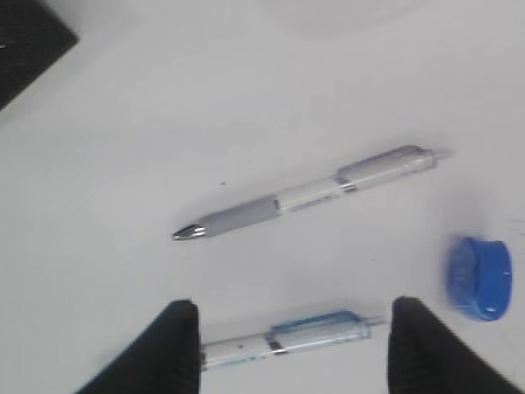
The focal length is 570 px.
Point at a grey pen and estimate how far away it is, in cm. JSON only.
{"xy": [309, 192], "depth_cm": 28.9}
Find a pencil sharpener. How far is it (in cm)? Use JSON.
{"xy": [478, 275], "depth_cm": 26.7}
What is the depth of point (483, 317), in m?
0.267
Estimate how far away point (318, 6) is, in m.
0.299
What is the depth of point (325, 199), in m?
0.292
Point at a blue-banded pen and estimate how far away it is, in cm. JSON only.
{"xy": [290, 337], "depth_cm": 28.8}
